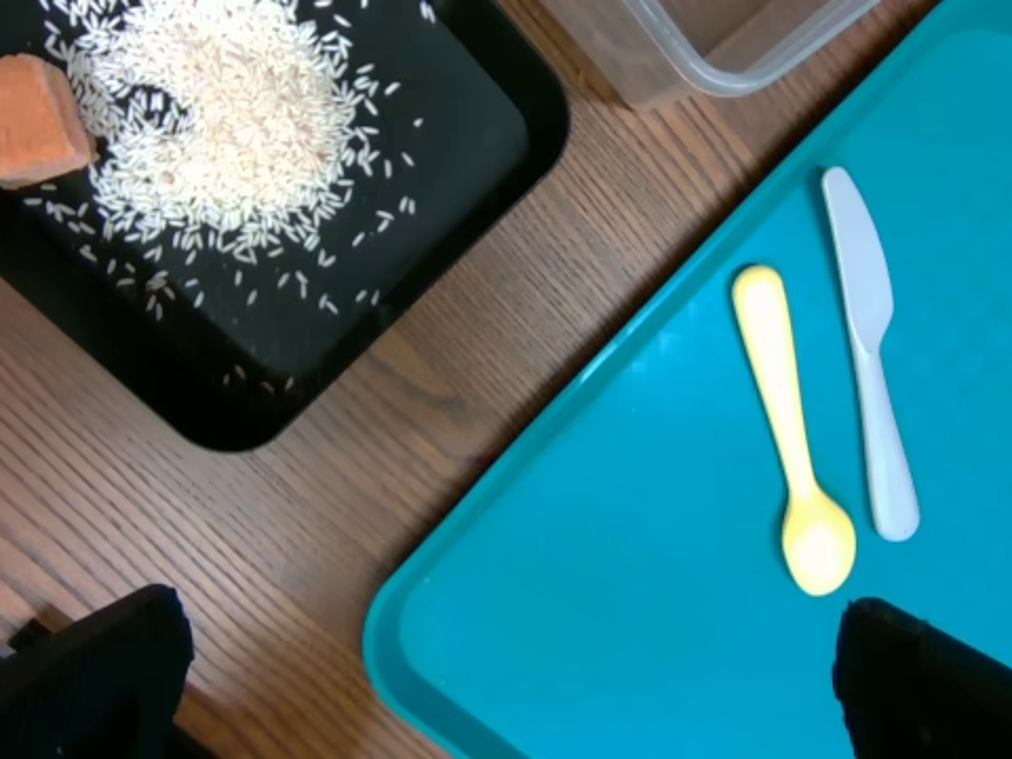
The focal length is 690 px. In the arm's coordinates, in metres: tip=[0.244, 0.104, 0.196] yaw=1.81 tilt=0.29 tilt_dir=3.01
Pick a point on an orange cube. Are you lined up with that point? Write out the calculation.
Orange cube: at (3, 98)
Where the gripper would land: (461, 372)
Offset right in the image ~ -0.158 m
Offset up in the image ~ 0.102 m
Image right, in the arm's axes = (cos(yaw), sin(yaw)) = (cos(1.81), sin(1.81)) = (-0.237, 0.972)
Image up, in the arm's axes = (-sin(yaw), cos(yaw)) = (-0.972, -0.237)
Move = offset right * image right + offset up * image up = -0.158 * (-0.237, 0.972) + 0.102 * (-0.972, -0.237) = (-0.062, -0.178) m
Goal = tip + move = (0.244, 0.104) + (-0.062, -0.178) = (0.182, -0.074) m
Length of the move = sqrt((-0.062)**2 + (-0.178)**2) = 0.188 m
Lined up (within 0.02 m)? 0.188 >= 0.02, so no
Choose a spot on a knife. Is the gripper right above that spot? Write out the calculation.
Knife: at (861, 262)
Where the gripper would land: (461, 372)
Offset right in the image ~ 0.171 m
Offset up in the image ~ 0.049 m
Image right, in the arm's axes = (cos(yaw), sin(yaw)) = (cos(1.81), sin(1.81)) = (-0.237, 0.972)
Image up, in the arm's axes = (-sin(yaw), cos(yaw)) = (-0.972, -0.237)
Move = offset right * image right + offset up * image up = 0.171 * (-0.237, 0.972) + 0.049 * (-0.972, -0.237) = (-0.088, 0.155) m
Goal = tip + move = (0.244, 0.104) + (-0.088, 0.155) = (0.156, 0.259) m
Length of the move = sqrt((-0.088)**2 + 0.155**2) = 0.178 m
Lined up (within 0.02 m)? 0.178 >= 0.02, so no
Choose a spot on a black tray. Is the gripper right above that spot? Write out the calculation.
Black tray: at (228, 365)
Where the gripper would land: (461, 372)
Offset right in the image ~ -0.096 m
Offset up in the image ~ 0.004 m
Image right, in the arm's axes = (cos(yaw), sin(yaw)) = (cos(1.81), sin(1.81)) = (-0.237, 0.972)
Image up, in the arm's axes = (-sin(yaw), cos(yaw)) = (-0.972, -0.237)
Move = offset right * image right + offset up * image up = -0.096 * (-0.237, 0.972) + 0.004 * (-0.972, -0.237) = (0.019, -0.094) m
Goal = tip + move = (0.244, 0.104) + (0.019, -0.094) = (0.263, 0.010) m
Length of the move = sqrt(0.019**2 + (-0.094)**2) = 0.096 m
Lined up (within 0.02 m)? 0.096 >= 0.02, so no
